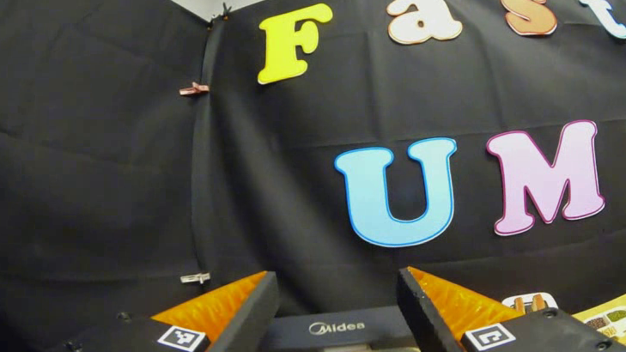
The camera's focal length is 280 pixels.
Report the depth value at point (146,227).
around 0.693 meters

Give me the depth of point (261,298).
around 0.125 meters

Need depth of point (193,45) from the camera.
around 0.942 meters

